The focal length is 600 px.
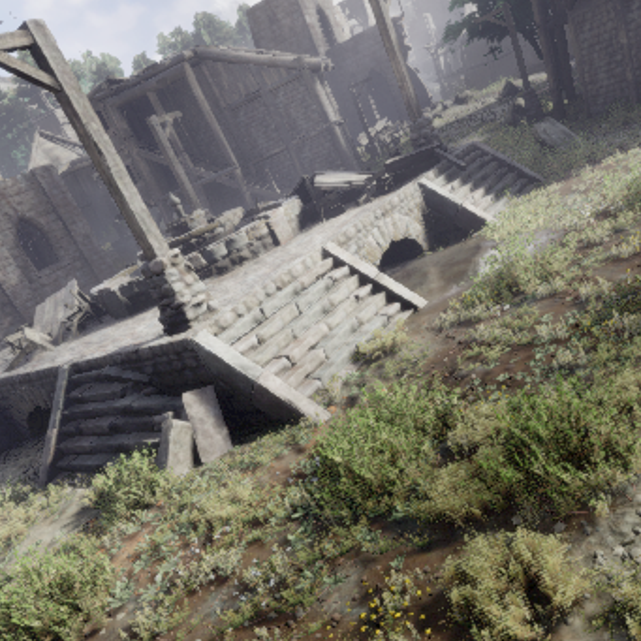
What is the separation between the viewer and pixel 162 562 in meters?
6.79

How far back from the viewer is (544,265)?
10.00 m

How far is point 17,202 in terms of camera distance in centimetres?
3490

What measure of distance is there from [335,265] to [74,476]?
6.04 metres

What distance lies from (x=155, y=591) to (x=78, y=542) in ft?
7.52

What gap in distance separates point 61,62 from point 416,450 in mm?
7613

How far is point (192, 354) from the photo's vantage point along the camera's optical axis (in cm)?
941

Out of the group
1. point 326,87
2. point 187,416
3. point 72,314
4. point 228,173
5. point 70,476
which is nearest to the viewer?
point 187,416

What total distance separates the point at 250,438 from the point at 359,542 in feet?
12.2

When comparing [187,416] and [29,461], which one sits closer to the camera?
[187,416]

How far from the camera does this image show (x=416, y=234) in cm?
1455

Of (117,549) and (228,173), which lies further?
(228,173)

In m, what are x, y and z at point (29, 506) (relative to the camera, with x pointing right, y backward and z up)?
(-4.88, -10.36, -3.20)

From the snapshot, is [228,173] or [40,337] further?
[228,173]

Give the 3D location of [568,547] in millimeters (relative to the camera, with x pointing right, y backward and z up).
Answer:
(1926, -4343, -1768)

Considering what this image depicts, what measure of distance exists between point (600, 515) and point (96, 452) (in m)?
8.50

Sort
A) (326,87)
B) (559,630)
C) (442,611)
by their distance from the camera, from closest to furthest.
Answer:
(559,630) < (442,611) < (326,87)

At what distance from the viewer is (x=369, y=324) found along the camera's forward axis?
10.9 m

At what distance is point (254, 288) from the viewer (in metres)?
10.8

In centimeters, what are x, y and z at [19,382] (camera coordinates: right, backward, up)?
(-631, -1331, -140)

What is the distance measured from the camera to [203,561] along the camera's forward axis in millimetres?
6391

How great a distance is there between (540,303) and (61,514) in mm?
8039

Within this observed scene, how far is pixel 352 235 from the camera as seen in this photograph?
1268 centimetres
